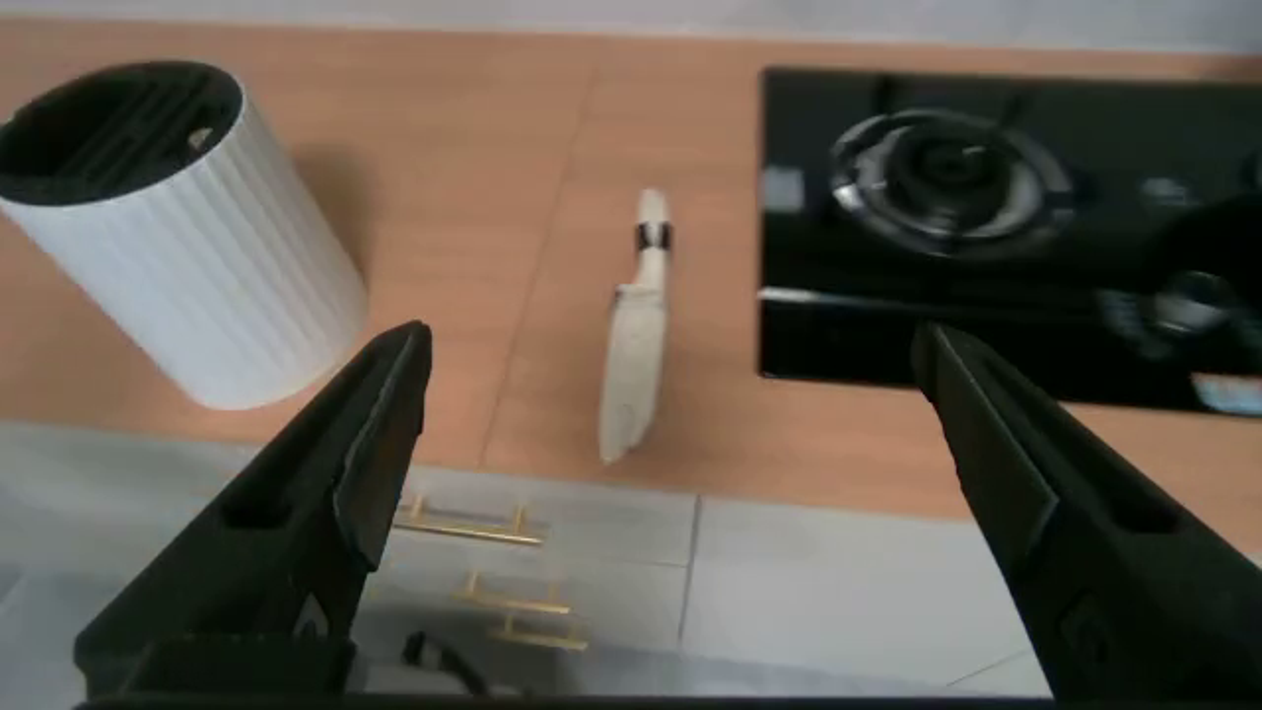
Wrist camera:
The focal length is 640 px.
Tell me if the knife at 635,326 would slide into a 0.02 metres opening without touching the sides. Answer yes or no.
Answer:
No.
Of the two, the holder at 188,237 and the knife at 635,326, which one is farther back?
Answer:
The knife.
